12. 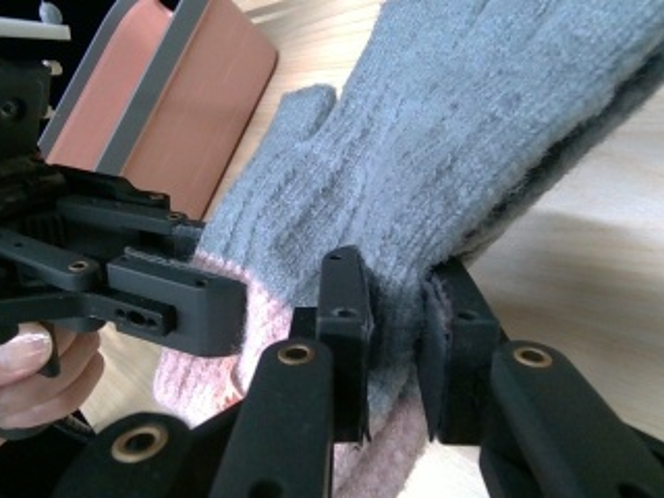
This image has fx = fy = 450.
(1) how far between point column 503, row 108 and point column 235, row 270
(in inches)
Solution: roughly 3.2 inches
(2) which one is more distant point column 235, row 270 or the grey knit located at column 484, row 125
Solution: point column 235, row 270
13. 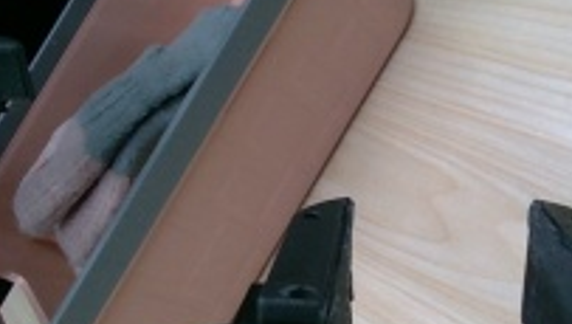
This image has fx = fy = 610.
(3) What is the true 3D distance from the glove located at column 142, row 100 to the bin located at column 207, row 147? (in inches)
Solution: roughly 2.1 inches
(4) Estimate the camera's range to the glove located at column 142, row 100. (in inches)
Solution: roughly 11.9 inches
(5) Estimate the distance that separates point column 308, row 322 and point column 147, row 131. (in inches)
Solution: roughly 9.6 inches
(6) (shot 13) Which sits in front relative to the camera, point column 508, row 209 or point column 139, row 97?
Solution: point column 508, row 209
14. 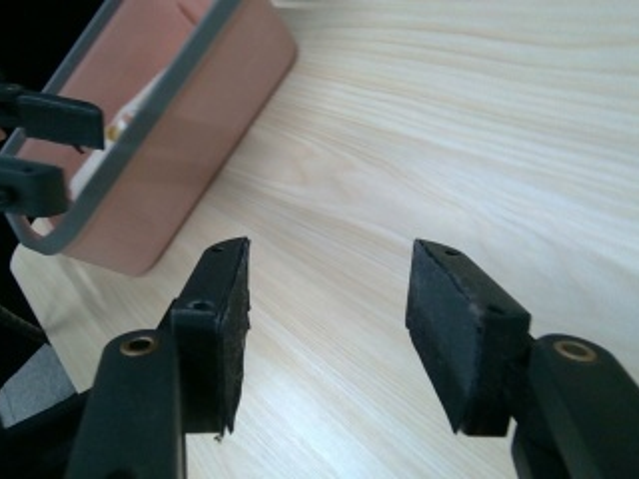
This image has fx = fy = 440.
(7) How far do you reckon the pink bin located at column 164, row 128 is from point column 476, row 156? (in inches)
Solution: roughly 8.0 inches
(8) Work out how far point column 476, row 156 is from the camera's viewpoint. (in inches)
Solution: roughly 9.8 inches
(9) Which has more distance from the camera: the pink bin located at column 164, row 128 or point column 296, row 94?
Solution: point column 296, row 94
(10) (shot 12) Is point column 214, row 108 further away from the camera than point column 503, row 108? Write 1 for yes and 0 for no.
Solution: 1
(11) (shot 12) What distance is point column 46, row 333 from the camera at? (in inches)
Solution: roughly 6.1 inches
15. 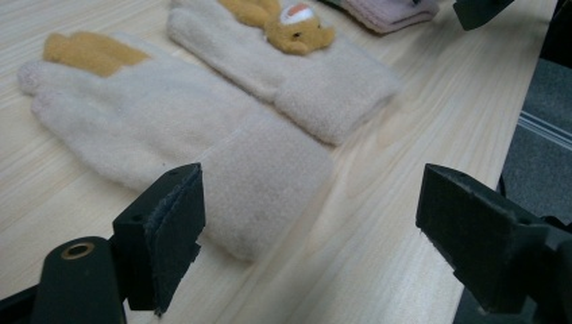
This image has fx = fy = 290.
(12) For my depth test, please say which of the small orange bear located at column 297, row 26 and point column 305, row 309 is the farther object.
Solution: the small orange bear located at column 297, row 26
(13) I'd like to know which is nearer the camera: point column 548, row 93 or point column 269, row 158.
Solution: point column 269, row 158
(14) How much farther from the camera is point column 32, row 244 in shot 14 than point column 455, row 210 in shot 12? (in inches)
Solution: 7.7 inches
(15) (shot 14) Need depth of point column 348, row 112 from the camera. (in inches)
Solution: roughly 12.3 inches
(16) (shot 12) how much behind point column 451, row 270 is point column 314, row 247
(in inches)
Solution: roughly 1.4 inches
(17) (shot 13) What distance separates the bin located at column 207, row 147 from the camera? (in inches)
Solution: roughly 10.5 inches
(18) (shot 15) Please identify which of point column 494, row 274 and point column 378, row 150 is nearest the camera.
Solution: point column 494, row 274
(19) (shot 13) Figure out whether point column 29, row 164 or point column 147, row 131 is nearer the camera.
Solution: point column 147, row 131
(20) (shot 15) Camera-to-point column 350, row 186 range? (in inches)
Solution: roughly 6.4 inches
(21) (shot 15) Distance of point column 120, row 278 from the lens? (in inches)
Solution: roughly 2.5 inches
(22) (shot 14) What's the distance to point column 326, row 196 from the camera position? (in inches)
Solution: roughly 11.5 inches
